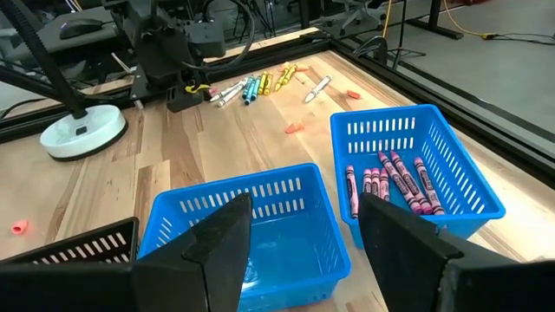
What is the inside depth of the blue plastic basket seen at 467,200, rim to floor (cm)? 5.8 centimetres.
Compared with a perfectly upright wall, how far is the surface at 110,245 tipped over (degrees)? 13 deg.
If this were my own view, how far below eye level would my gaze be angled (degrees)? 40 deg.
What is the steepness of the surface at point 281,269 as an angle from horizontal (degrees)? 1 deg.
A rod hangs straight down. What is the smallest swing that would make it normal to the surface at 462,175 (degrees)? 87 deg.
